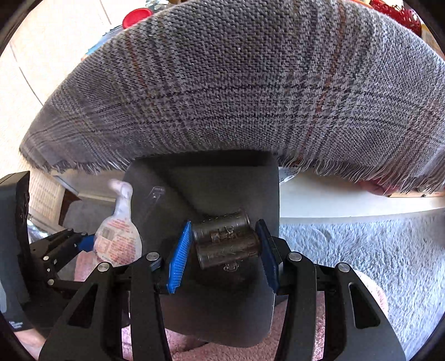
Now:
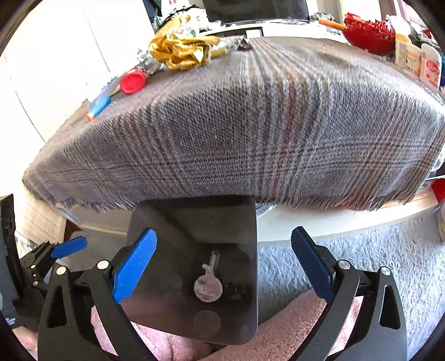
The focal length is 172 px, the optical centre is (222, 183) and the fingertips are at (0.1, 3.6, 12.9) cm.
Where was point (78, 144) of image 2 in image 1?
[65, 85]
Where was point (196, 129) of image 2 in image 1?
[212, 39]
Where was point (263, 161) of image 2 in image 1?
[299, 97]
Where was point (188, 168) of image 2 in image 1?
[196, 102]
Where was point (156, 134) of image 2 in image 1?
[155, 50]
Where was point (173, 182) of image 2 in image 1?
[175, 125]
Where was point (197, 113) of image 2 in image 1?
[216, 16]
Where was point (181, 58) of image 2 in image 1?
out of view
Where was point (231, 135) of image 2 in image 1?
[261, 48]
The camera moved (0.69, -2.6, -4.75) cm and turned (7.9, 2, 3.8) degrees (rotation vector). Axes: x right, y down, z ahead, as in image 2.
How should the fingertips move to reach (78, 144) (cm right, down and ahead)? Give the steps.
Match in image 1: (65, 85)
Lens distortion: too large to triangulate
Depth ≈ 14.4 cm
Right of the camera ≈ -16.8 cm
Down from the camera ≈ -4.5 cm
Offset = (right, down, depth) − fingertips = (-16.8, -4.5, 14.4) − (0.1, 3.6, 12.9) = (-16.9, -8.1, 1.5) cm
Between the fingers? no
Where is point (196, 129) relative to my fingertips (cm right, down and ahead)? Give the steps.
Match in image 1: (212, 39)
Lens distortion: too large to triangulate
Depth ≈ 12.6 cm
Right of the camera = (x − centre x) × depth / focal length = (196 − 222) × 12.6 / 172 = -1.9 cm
Down from the camera = (y − centre y) × depth / focal length = (129 − 183) × 12.6 / 172 = -4.0 cm
Offset = (right, down, depth) − fingertips = (-1.9, -4.0, 12.6) − (0.1, 3.6, 12.9) = (-2.0, -7.6, -0.3) cm
Between the fingers? no
